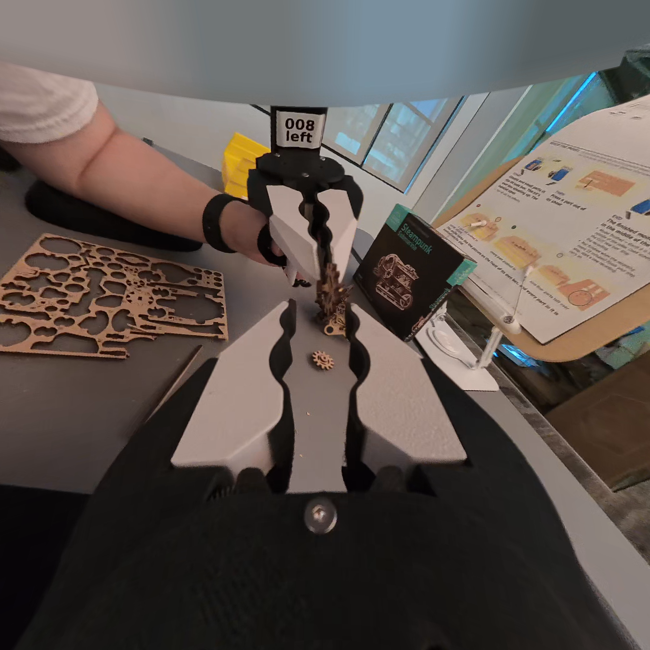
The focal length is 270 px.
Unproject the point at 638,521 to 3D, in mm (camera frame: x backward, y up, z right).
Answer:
(-1791, -1293, 2062)

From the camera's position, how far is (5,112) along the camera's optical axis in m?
0.238

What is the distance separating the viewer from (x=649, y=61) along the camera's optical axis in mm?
2469

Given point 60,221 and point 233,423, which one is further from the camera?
point 60,221

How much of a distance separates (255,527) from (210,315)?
295mm

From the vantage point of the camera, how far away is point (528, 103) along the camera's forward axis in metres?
2.788

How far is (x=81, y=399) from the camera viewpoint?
0.638ft

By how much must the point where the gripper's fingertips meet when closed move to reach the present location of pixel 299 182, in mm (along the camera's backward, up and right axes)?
(-64, 100, -19)

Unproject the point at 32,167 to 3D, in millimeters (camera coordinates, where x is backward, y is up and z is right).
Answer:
(-290, 167, -310)

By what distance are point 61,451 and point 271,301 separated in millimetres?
264

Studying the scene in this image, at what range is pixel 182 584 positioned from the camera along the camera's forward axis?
0.138 ft

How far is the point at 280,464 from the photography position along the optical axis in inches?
8.85

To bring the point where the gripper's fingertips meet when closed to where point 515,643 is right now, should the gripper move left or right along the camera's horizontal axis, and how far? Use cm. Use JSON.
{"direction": "right", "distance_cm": 2.8}

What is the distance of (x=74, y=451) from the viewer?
173 mm

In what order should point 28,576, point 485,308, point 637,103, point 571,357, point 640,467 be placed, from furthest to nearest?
point 640,467 > point 637,103 > point 485,308 > point 571,357 > point 28,576

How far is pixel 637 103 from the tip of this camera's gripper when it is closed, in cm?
67.5

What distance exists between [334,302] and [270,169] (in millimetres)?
140

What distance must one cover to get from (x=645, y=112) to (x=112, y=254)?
776 mm

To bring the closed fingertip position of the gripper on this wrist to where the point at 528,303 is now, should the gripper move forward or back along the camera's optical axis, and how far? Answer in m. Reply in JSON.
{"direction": "forward", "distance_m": 0.228}

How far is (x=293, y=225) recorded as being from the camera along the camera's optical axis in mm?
174

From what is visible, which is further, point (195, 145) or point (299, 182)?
point (195, 145)

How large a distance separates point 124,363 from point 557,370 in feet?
11.750

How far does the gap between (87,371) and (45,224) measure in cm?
21.1

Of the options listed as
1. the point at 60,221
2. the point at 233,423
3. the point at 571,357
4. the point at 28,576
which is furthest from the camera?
the point at 571,357

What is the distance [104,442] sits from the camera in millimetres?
183

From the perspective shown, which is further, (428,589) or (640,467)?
(640,467)

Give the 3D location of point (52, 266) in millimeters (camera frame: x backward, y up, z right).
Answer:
(-265, 57, -265)
